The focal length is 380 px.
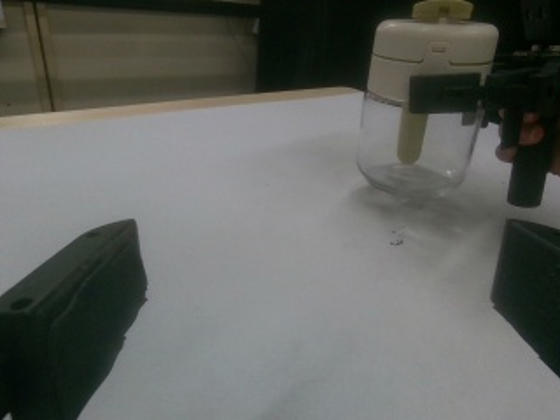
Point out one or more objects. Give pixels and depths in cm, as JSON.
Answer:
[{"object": "jar", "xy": [385, 137], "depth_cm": 27.0}]

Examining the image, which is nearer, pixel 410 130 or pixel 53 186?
pixel 410 130

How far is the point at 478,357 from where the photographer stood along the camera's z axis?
0.19 m

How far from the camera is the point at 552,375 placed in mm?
187

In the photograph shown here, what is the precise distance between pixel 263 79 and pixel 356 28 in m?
0.59

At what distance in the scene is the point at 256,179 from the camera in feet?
1.08

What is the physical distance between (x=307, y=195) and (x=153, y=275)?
14.9 cm

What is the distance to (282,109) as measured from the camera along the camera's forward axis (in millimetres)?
514

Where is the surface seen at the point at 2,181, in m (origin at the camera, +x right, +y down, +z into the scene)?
(-0.206, -0.021, 0.279)

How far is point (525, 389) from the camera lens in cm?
17.8

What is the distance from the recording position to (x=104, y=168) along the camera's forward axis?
0.31 metres

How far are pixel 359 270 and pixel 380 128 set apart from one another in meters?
0.10

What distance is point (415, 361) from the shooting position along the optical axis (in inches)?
7.25

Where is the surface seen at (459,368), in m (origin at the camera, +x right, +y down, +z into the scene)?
(0.087, 0.077, 0.184)

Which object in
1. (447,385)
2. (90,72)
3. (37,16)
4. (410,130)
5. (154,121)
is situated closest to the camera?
(447,385)

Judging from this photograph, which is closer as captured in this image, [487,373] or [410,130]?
[487,373]

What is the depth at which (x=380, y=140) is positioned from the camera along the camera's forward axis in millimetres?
274

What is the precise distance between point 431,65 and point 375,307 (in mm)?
151
